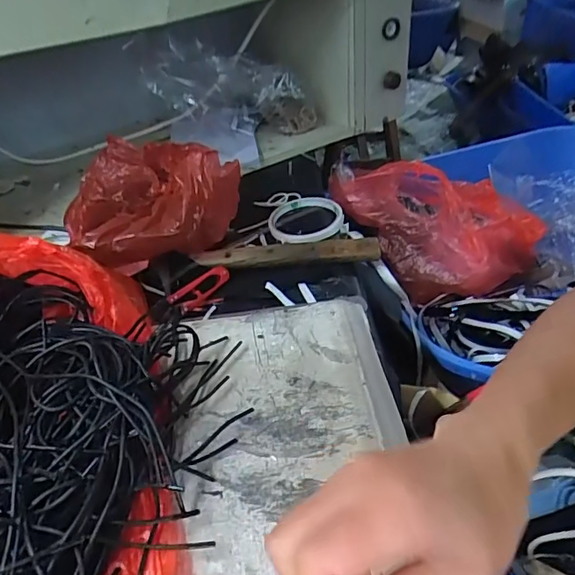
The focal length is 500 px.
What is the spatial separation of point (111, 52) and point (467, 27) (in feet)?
7.38

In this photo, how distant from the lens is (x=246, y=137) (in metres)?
0.73

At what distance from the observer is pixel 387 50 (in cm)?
70.2

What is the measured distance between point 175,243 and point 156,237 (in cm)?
2.0

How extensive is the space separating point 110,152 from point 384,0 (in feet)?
1.30

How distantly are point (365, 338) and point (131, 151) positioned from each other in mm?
375

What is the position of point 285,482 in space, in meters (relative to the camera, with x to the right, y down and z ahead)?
(-0.001, 0.121, 0.313)

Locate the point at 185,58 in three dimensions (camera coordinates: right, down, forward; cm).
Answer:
(-13.4, -30.1, 66.1)

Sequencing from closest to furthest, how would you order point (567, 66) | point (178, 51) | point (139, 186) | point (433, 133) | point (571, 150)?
point (139, 186), point (178, 51), point (571, 150), point (567, 66), point (433, 133)

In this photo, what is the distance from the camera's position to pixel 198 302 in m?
0.49

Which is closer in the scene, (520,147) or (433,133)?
(520,147)

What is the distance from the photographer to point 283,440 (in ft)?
1.10

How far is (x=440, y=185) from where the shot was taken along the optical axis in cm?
81.5

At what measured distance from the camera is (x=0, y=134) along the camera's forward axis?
0.77 metres

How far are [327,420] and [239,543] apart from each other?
0.10 m

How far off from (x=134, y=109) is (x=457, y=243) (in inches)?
21.18

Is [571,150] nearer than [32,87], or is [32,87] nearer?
[32,87]

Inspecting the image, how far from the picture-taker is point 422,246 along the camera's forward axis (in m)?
0.69

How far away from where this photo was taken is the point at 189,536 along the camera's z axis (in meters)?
0.29

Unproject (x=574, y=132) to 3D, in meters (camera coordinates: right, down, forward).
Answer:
(0.525, -0.284, 0.920)

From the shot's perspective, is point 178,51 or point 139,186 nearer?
point 139,186

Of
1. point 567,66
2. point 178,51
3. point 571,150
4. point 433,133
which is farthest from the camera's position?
point 433,133

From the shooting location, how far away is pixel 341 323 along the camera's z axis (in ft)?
1.37
